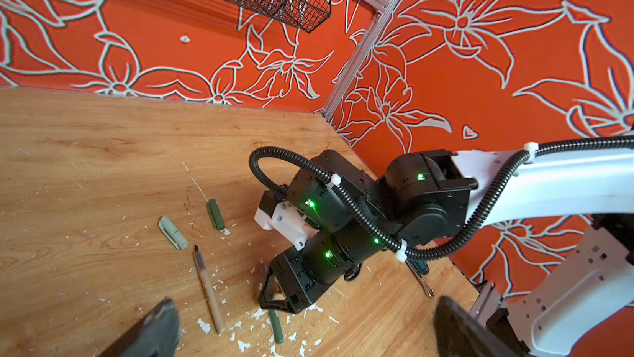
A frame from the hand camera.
Operator: Which way — right or left — should the gripper move to back off from the green pen near <276, 321>?
A) right
B) left
Robot: A
Operator: Which way in the image, up or down, should the robot move the tan pen near <197, 254> to put it at the green pen near <276, 321>?
A) up
B) down
Robot: B
Operator: Hey, can you tell whether the gripper is left or right of the tan pen near <197, 254> in this picture?
A) right
B) left
Robot: A
